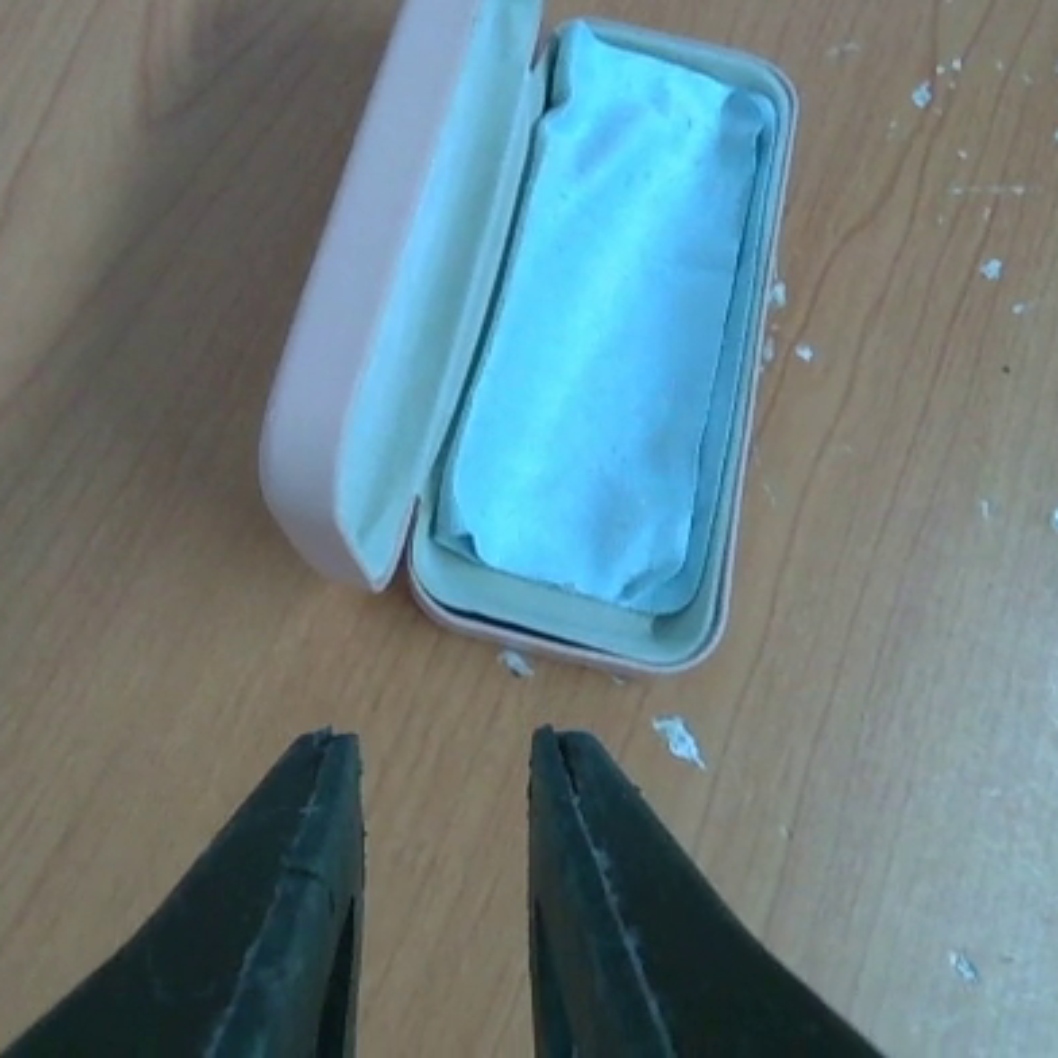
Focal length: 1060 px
What's nearer the camera in this picture, the light blue cleaning cloth or the case at [395, 309]?
(1) the case (2) the light blue cleaning cloth
1
will need to grip the light blue cleaning cloth, how wide is it
(1) 2.7 cm (2) 5.6 cm
2
Distance between the case at [395, 309] and the light blue cleaning cloth at [581, 489] please
(1) 11.8 cm (2) 8.5 cm
2
